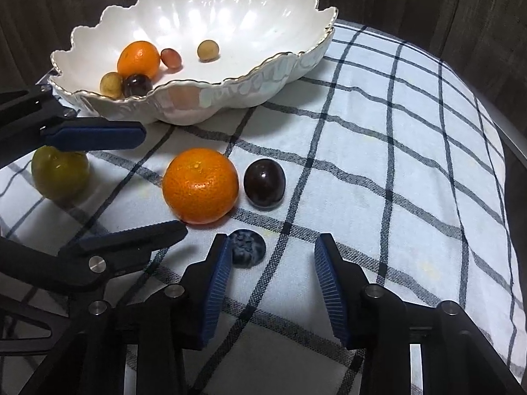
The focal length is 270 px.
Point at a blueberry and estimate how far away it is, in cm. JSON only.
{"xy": [246, 248], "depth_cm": 13.1}
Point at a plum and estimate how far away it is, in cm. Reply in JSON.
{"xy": [264, 183], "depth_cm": 15.0}
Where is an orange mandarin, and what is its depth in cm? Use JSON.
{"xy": [200, 185], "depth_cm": 13.4}
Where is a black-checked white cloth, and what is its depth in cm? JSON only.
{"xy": [398, 174], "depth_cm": 17.4}
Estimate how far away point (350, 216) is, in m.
0.155
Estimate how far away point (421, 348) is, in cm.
6.2
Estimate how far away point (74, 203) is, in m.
0.156
